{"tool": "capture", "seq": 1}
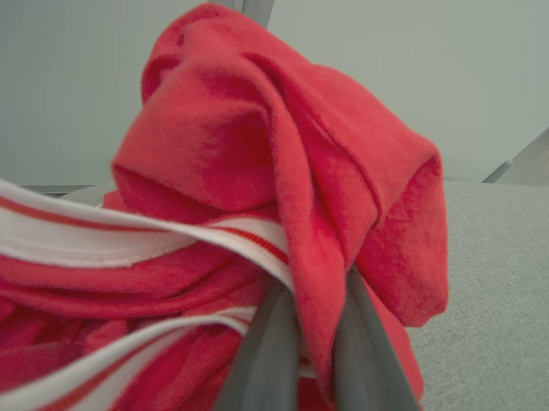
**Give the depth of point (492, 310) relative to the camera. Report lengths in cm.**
22.9

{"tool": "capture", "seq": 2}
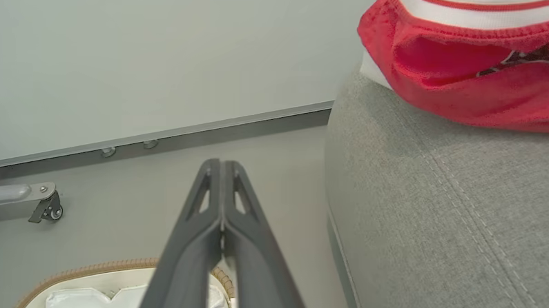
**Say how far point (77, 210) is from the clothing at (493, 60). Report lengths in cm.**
75.9

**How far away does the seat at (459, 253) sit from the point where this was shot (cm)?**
23.4

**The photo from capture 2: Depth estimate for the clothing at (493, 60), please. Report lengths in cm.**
23.3

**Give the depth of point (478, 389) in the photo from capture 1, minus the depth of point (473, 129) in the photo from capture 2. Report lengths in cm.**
-8.9

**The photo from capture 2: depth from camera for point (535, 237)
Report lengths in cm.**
21.1

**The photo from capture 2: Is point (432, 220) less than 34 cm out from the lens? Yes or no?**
yes

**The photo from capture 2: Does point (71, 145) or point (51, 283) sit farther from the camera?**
point (71, 145)

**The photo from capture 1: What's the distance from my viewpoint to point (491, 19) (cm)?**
44.5

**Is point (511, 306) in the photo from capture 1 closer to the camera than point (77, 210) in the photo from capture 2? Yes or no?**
yes

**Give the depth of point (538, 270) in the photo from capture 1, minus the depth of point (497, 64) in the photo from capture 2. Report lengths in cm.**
4.5

